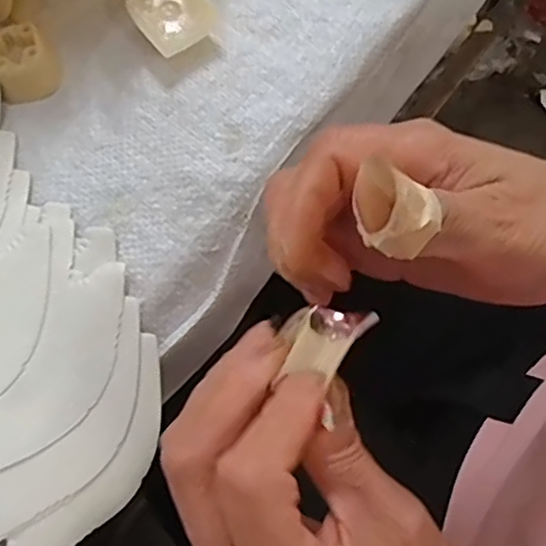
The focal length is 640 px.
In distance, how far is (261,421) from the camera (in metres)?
0.175

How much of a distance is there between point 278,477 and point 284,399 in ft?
0.079

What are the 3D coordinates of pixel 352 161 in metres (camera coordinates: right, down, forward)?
(0.024, -0.033, 0.189)

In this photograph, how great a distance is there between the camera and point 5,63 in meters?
0.330

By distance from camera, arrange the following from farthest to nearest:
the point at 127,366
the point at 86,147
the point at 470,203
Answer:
the point at 86,147 → the point at 127,366 → the point at 470,203

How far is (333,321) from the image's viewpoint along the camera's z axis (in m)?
0.202

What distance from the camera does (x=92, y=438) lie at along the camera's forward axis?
0.941ft

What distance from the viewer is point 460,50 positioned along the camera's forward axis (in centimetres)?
105.4

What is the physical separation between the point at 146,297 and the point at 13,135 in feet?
0.374

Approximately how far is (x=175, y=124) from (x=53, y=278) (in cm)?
10.2

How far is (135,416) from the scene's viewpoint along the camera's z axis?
0.962ft

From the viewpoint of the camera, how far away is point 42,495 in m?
0.278

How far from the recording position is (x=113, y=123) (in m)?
0.338

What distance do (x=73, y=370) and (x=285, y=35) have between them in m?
0.213

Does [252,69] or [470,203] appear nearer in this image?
[470,203]

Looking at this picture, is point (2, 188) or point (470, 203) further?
point (2, 188)

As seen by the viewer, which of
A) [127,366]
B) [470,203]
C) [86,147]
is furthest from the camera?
[86,147]

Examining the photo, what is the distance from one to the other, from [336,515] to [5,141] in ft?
0.827

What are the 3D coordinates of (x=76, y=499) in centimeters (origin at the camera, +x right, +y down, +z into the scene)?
(-8.7, 10.0, 28.4)

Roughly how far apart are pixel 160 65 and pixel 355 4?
0.116 metres

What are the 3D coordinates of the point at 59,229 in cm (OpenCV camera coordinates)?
(-10.4, -2.1, 31.3)

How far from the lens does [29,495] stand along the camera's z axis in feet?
0.909
